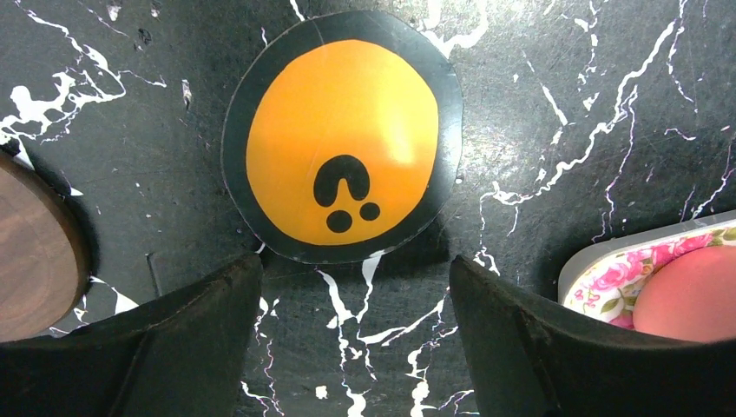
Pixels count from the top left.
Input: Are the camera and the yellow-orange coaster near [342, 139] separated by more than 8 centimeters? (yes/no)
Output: Yes.
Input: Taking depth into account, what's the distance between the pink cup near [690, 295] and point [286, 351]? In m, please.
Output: 0.170
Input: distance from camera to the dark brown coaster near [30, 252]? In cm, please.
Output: 13.4
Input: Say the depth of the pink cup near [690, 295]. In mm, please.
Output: 147
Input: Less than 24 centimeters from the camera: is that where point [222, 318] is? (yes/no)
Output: Yes.
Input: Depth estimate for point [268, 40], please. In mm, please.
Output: 114
